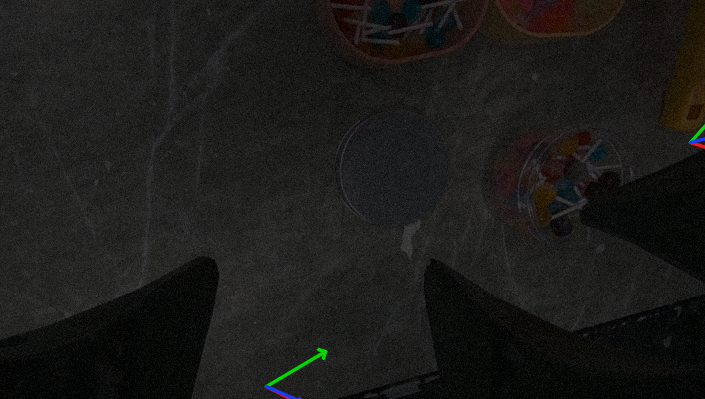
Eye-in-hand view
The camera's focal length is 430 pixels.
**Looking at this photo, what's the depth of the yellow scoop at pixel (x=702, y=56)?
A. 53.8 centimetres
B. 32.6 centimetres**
B. 32.6 centimetres

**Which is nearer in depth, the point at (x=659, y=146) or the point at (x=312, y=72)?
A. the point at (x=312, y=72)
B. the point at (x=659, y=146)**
A. the point at (x=312, y=72)

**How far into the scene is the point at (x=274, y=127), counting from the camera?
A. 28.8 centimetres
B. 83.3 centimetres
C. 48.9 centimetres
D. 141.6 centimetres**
A. 28.8 centimetres

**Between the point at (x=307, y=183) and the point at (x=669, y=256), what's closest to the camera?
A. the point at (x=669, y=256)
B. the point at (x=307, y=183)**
A. the point at (x=669, y=256)

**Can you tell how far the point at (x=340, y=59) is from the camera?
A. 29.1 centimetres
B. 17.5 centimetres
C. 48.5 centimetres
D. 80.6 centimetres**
A. 29.1 centimetres

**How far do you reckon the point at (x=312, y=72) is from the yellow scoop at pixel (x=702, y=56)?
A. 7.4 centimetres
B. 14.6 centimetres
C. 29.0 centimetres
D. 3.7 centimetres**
C. 29.0 centimetres

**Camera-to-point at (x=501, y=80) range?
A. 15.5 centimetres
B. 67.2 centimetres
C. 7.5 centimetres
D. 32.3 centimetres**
D. 32.3 centimetres

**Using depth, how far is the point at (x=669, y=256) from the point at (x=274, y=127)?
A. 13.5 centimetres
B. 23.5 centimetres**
B. 23.5 centimetres

